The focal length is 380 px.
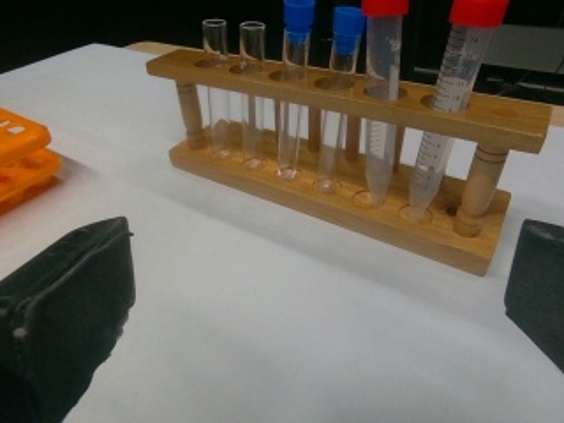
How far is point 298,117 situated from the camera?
0.782ft

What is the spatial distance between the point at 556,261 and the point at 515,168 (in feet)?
0.828

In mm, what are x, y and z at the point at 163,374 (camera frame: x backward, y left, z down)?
(-176, 55, 75)

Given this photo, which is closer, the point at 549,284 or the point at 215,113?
the point at 549,284

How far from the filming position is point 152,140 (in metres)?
0.354

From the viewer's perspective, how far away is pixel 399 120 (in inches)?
7.38

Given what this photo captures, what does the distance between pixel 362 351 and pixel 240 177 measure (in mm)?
149

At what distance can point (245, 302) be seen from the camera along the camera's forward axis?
0.672 ft

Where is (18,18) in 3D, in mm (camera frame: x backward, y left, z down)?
(-1070, 746, -547)

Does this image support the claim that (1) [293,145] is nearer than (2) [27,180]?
Yes

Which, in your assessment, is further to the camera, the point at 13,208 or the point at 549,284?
the point at 13,208

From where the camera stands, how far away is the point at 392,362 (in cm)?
17.4

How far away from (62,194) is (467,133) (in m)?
0.283

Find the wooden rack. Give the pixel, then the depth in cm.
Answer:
(365,203), 24.3 cm

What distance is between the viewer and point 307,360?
0.582ft

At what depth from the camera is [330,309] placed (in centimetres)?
19.8

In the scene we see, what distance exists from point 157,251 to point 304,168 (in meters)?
0.115

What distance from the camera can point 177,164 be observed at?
0.310 m
